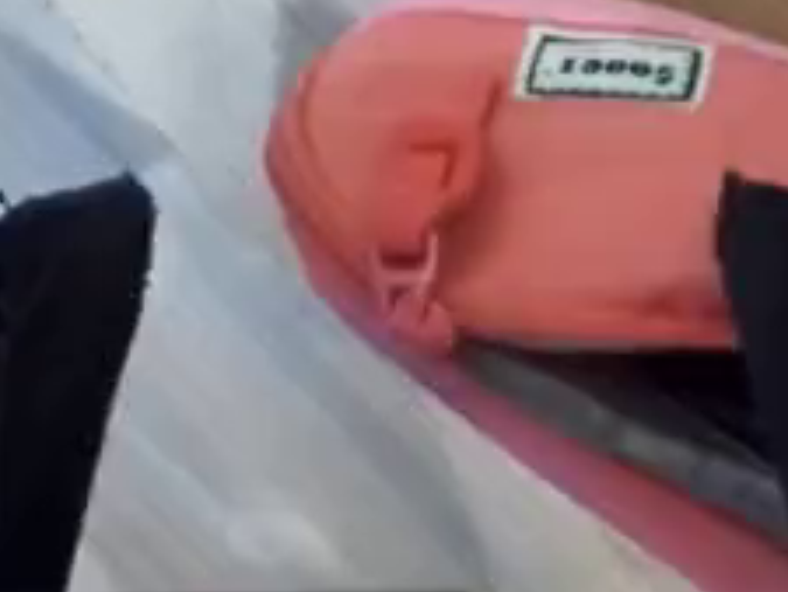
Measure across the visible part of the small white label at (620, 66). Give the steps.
Real span ≈ 3.6 cm
Endpoints: (524, 62), (709, 71)
Span in pixels = sqrt((709 - 524)^2 + (71 - 62)^2) = 185 px
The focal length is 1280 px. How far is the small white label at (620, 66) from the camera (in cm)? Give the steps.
Depth = focal length * real span / span in pixels = 1280 * 3.6 / 185 = 24.9 cm
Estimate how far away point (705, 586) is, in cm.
22.3
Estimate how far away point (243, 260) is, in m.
0.329
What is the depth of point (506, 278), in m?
0.207
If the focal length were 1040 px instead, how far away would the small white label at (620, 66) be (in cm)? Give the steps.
Depth = focal length * real span / span in pixels = 1040 * 3.6 / 185 = 20.2 cm
